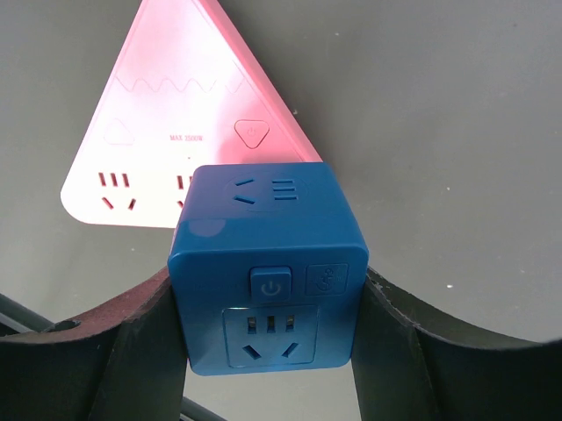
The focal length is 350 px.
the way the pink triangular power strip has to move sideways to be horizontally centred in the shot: right.
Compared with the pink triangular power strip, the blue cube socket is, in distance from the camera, closer.
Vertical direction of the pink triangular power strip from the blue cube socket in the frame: up
